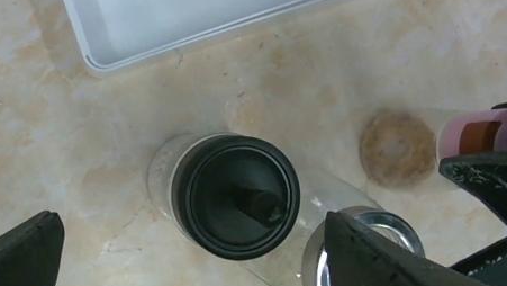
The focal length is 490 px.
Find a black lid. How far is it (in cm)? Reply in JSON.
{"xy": [234, 180], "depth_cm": 23.6}
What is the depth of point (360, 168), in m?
0.374
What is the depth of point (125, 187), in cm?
33.4
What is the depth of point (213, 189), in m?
0.234
